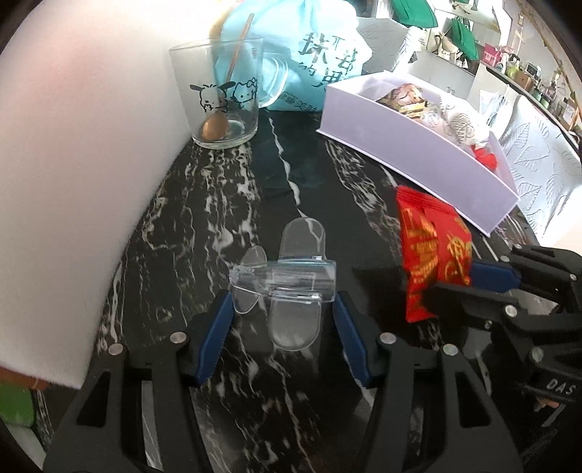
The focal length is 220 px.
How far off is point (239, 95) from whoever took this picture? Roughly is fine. Estimated at 6 in.
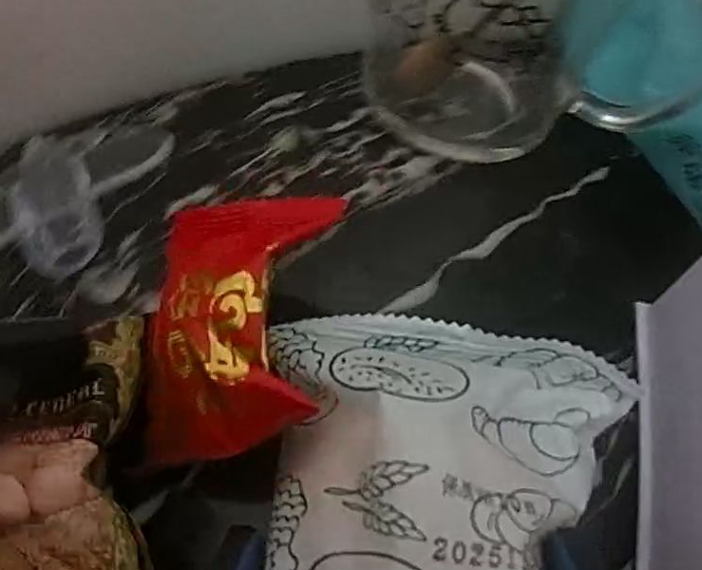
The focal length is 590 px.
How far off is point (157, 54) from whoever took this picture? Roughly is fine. Estimated at 8 in.
